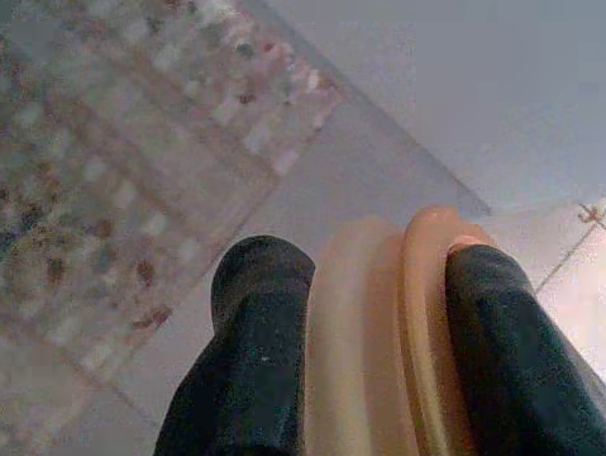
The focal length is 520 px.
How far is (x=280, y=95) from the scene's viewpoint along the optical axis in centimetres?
65.3

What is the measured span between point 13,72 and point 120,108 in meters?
0.14

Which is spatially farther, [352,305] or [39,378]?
[39,378]

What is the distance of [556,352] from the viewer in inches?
2.28

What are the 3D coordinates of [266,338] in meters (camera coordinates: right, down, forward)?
(-0.004, 0.014, 0.064)

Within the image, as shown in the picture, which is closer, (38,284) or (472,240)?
(472,240)

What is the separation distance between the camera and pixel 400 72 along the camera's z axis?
1.690ft

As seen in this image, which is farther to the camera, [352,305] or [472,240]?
[472,240]

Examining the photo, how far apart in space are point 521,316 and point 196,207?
61.5cm

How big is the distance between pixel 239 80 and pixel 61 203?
267 millimetres

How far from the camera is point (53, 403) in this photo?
2.147 ft

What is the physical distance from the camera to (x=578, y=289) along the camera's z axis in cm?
64.6

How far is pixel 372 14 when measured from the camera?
45.5 centimetres

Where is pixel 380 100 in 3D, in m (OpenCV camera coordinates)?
(0.096, -0.156, 0.630)

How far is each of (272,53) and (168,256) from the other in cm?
28.5

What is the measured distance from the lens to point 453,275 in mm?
77

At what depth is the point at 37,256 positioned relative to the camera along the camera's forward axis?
0.65 m

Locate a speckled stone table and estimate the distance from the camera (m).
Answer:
(70, 170), 0.655 m
